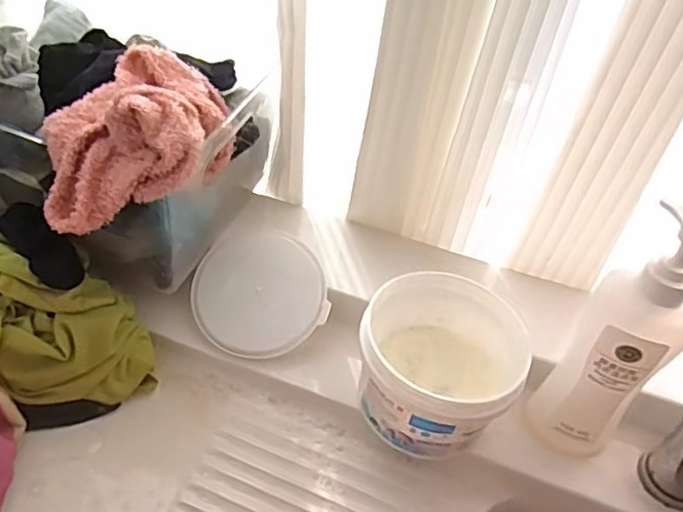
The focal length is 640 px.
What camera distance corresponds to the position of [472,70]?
1.691ft

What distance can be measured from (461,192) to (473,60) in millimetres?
136

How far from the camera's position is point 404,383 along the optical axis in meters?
0.49

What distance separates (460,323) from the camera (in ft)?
1.89

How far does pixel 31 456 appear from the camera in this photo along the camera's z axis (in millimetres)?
506

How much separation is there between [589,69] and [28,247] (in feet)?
1.48

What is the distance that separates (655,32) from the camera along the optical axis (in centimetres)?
45.2

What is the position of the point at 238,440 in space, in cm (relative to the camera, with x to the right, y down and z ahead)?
(-8.9, 15.5, 54.7)

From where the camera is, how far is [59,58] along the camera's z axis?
589mm

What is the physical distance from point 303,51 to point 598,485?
0.44 m

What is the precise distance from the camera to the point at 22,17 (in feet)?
2.27

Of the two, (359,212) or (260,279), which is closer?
(260,279)

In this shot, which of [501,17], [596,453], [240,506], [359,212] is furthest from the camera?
[359,212]

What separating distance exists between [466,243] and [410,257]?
0.186 feet

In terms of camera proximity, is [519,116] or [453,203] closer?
[519,116]

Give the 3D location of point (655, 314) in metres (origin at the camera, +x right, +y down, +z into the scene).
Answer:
(0.211, 0.038, 0.473)

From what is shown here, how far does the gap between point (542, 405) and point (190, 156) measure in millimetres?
357

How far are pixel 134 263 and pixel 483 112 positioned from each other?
1.067 ft

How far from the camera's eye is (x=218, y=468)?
52.8 centimetres

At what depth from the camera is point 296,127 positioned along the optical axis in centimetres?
61.5

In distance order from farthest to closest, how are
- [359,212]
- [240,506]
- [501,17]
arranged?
[359,212]
[240,506]
[501,17]

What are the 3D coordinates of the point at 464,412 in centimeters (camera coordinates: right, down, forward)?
(8.4, 11.0, 48.0)

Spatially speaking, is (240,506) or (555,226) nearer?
(240,506)
